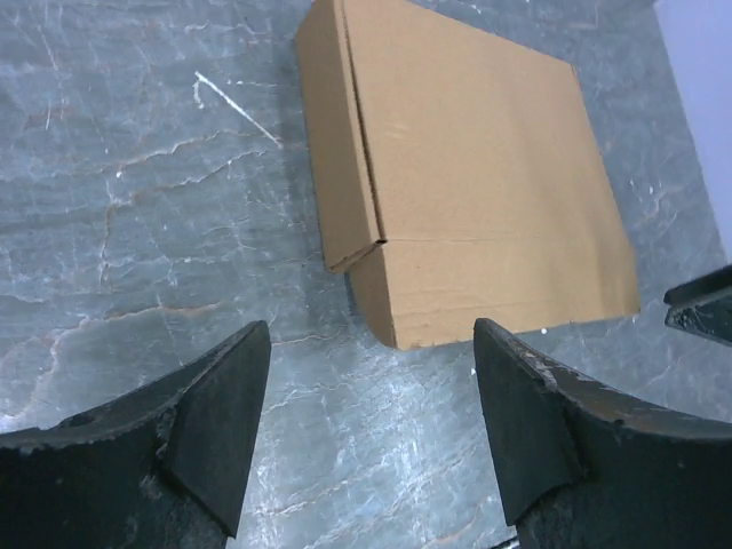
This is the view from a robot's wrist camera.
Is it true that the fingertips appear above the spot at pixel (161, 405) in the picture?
Yes.
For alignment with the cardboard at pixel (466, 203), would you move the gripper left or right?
Right.
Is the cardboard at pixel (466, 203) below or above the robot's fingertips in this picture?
Above.
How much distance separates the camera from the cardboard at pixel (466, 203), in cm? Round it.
28 cm.
